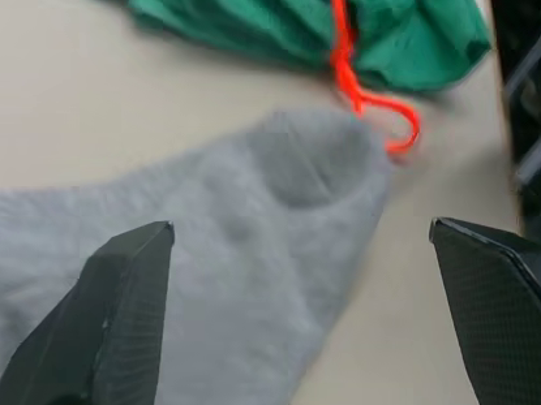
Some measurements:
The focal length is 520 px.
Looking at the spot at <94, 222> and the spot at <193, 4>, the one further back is the spot at <193, 4>.
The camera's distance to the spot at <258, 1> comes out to 0.302 m.
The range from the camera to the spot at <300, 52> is 0.301 m.
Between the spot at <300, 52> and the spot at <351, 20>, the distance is 0.045 m.
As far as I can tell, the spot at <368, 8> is 0.311 m from the camera.
